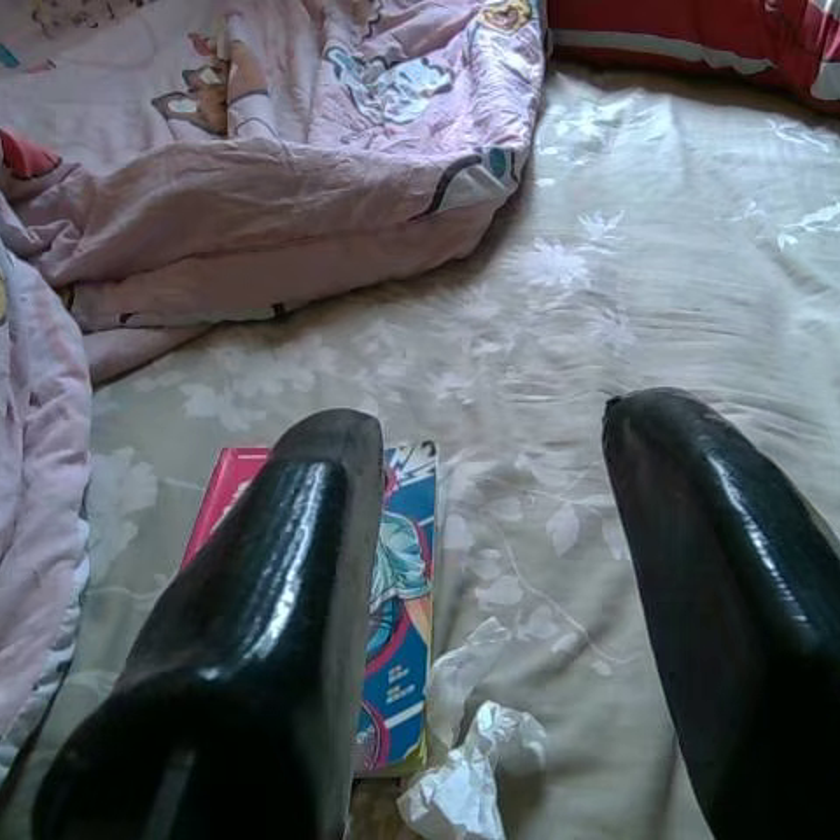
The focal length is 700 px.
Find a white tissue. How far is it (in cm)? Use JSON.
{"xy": [448, 804], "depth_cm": 26.6}
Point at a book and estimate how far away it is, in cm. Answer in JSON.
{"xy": [398, 648], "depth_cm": 31.2}
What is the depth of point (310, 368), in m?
0.46
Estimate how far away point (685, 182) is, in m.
0.64
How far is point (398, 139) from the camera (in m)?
0.64
